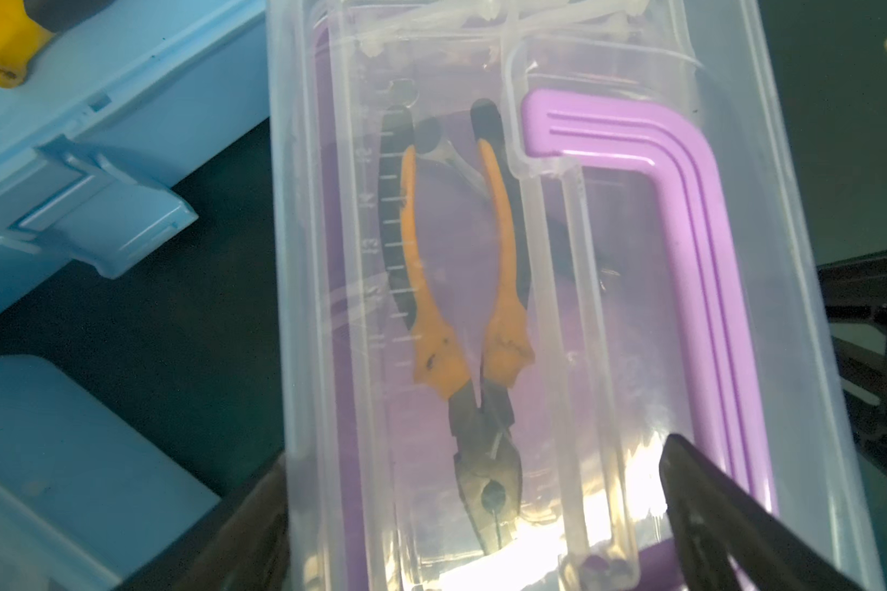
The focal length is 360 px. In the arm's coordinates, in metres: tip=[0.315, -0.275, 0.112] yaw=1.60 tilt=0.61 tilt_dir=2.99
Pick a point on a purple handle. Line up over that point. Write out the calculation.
Purple handle: at (631, 136)
Where the gripper would land: (467, 406)
Offset right in the picture ≈ 0.046 m
Offset up in the picture ≈ 0.087 m
Picture right, in the arm's axes = (cos(yaw), sin(yaw)) = (cos(1.60), sin(1.60)) = (-0.029, 1.000)
Picture up, in the arm's axes = (-sin(yaw), cos(yaw)) = (-1.000, -0.029)
Move = offset right × picture right + offset up × picture up = 0.046 × (-0.029, 1.000) + 0.087 × (-1.000, -0.029) = (-0.088, 0.043) m
Target = tip + move = (0.315, -0.275) + (-0.088, 0.043) = (0.227, -0.232) m
Length of the move = √((-0.088)² + 0.043²) = 0.098 m
Lined up to begin with (within 0.02 m)? 0.098 ≥ 0.02, so no
